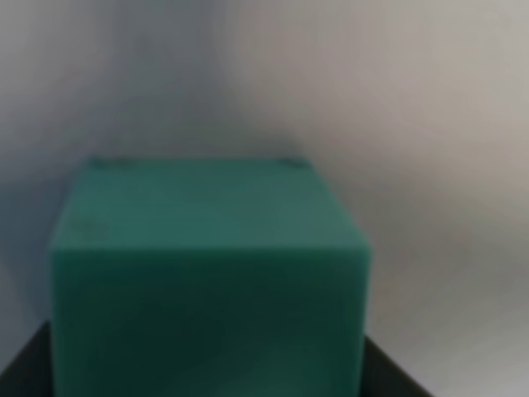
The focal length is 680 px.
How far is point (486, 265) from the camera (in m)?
0.12
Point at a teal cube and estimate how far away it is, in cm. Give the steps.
Location: (210, 285)
Edge pixels: (52, 301), (365, 301)
Size in pixels = 365 − 52 = 313 px
Actual size ≈ 4.1 cm
Distance = focal length × actual size ÷ size in pixels = 680 × 4.1 ÷ 313 = 8.9 cm
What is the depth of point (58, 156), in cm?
11.5
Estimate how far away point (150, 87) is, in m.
0.11
